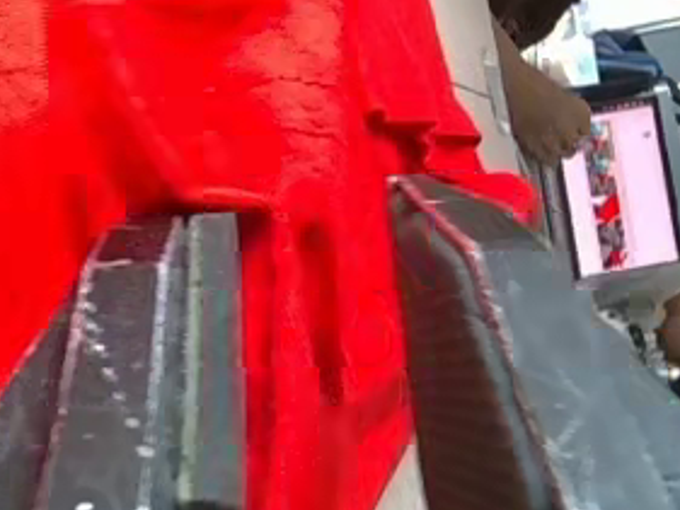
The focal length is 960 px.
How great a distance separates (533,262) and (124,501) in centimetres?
3.6

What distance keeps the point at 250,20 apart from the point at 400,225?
0.040 metres

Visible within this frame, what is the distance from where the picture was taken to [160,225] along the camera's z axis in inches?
3.28

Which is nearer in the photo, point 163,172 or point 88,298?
point 88,298

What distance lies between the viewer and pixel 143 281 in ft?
0.240

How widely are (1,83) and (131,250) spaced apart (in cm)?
3.8

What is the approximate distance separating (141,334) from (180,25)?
2.14 inches

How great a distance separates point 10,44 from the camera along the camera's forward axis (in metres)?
0.106

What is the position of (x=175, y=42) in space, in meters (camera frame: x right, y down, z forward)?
(-0.019, -0.025, 0.110)

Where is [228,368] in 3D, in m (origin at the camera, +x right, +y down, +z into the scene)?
(-0.008, 0.008, 0.071)

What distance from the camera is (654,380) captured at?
0.225 feet

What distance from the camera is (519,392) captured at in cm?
6.5

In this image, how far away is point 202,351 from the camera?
0.232 feet

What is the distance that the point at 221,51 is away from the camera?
0.112m

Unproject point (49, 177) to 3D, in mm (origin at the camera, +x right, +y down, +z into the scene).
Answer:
(-33, -9, 106)

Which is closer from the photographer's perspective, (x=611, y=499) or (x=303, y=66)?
(x=611, y=499)

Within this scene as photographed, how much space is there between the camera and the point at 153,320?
69 mm

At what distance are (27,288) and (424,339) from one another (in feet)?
0.153

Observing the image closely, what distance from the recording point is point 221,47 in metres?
0.112

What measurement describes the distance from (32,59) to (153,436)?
0.210 ft
